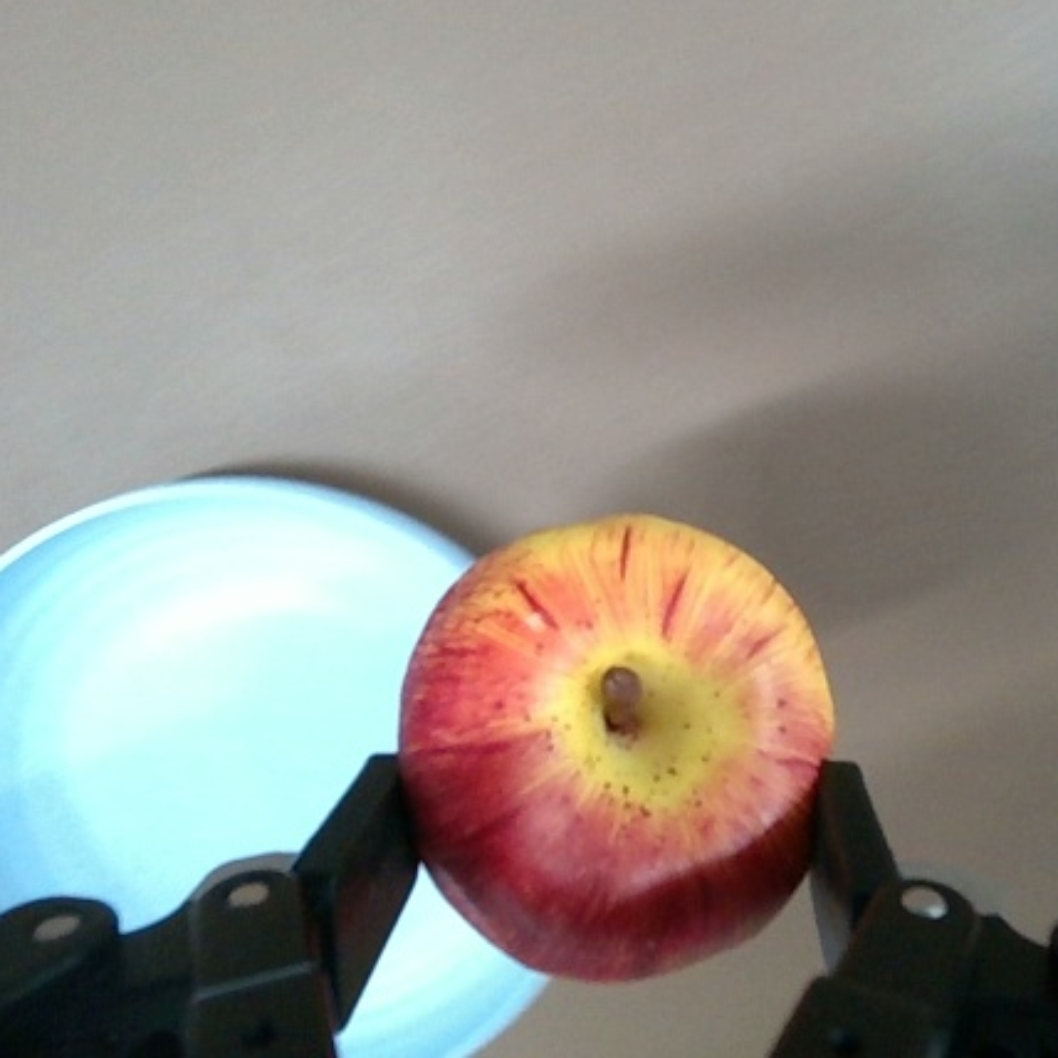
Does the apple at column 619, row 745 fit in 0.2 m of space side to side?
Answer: Yes
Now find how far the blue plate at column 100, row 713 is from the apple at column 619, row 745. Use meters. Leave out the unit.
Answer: 0.226
